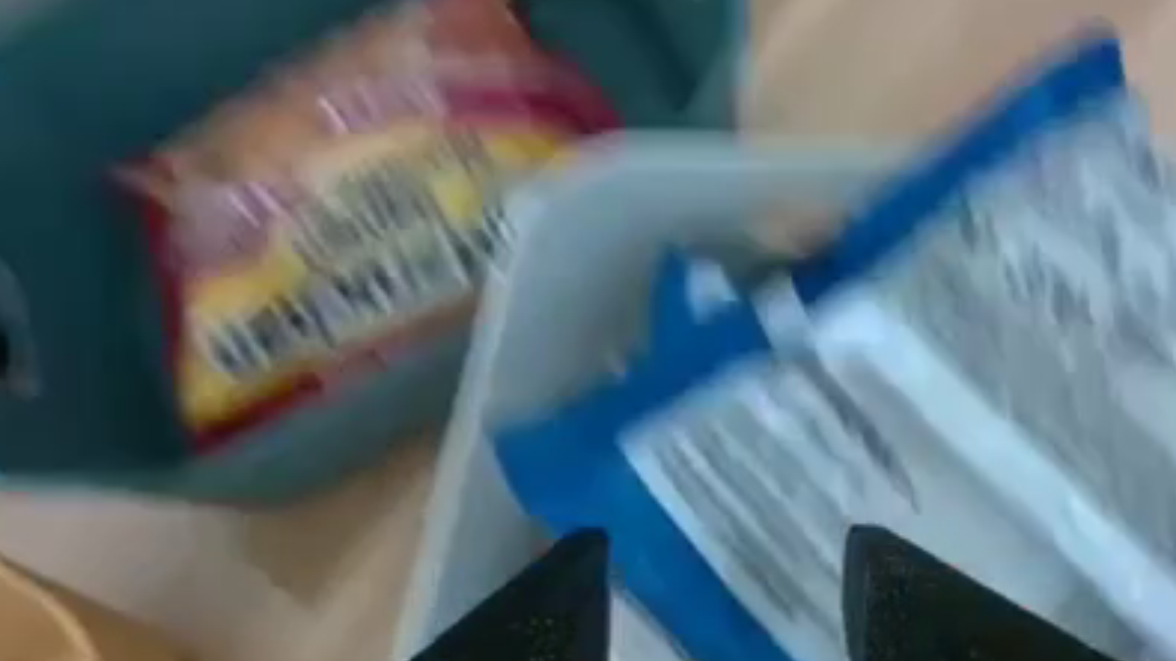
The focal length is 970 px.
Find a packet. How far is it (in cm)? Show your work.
Pixel: (317, 200)
Opposite edges: (167, 307), (574, 72)
Span in the image = √((574 − 167)² + (307 − 72)²) = 470 px
Real span ≈ 12.8 cm
Depth = focal length × real span ÷ span in the image = 970 × 12.8 ÷ 470 = 26.4 cm
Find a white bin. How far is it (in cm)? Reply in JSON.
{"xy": [656, 192], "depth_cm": 19.3}
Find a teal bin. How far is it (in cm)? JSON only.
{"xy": [46, 394], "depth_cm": 24.1}
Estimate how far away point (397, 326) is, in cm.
23.7
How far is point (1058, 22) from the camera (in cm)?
27.8
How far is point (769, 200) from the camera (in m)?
0.191
